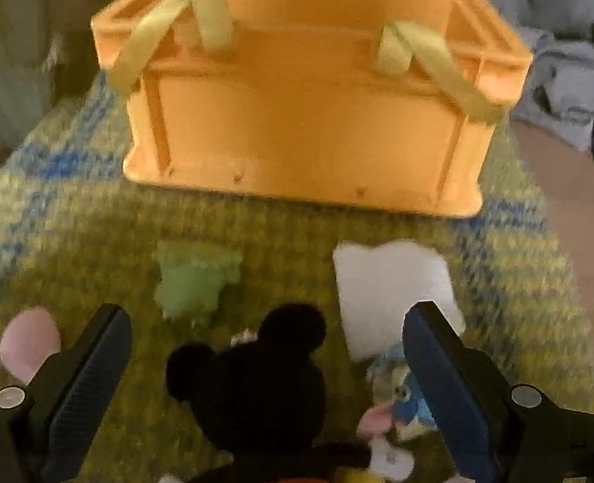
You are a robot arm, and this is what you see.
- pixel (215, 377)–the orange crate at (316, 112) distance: 7 inches.
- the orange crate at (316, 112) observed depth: 11 inches.
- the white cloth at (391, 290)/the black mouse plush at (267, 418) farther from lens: The white cloth.
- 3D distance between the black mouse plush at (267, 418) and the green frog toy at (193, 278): 4 inches.
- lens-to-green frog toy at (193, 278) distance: 10 inches.
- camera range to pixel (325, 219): 13 inches.
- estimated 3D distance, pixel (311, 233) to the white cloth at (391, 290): 3 inches.
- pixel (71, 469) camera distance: 3 inches.
